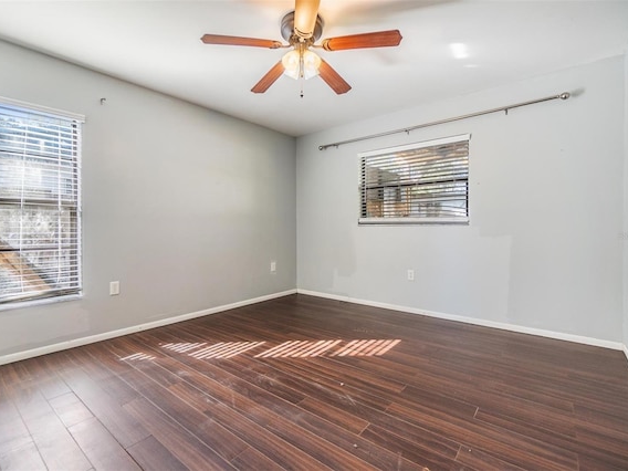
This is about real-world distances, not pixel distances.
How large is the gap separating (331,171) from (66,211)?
3.07 meters

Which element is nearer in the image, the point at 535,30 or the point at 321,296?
the point at 535,30

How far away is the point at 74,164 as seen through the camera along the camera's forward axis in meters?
2.62

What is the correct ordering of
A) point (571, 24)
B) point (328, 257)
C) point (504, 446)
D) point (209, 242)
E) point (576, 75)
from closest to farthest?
point (504, 446) → point (571, 24) → point (576, 75) → point (209, 242) → point (328, 257)

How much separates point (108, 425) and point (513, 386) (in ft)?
7.84

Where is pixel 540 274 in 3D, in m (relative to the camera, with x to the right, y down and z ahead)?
(2.09, 0.37, 2.96)

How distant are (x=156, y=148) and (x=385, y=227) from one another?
109 inches

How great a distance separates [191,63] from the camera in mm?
2601

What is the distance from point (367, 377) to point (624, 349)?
217 cm

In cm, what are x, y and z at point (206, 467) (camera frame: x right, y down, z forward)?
(-47, 100, 132)

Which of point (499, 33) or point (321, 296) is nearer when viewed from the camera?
point (499, 33)

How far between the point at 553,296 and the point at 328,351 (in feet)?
6.93

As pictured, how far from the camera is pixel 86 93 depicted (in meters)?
2.66

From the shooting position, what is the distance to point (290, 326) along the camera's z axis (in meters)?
3.21

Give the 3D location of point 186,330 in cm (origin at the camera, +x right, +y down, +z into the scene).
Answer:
(-129, 95, 309)

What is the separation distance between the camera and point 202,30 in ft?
7.15

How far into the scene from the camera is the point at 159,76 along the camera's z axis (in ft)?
9.27

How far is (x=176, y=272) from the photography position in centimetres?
334

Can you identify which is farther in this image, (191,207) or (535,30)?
(191,207)

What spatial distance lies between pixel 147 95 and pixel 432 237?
338cm

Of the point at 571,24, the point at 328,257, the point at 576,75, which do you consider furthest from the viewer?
the point at 328,257

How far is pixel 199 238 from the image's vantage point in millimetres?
3558

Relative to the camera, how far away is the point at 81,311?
2.64m
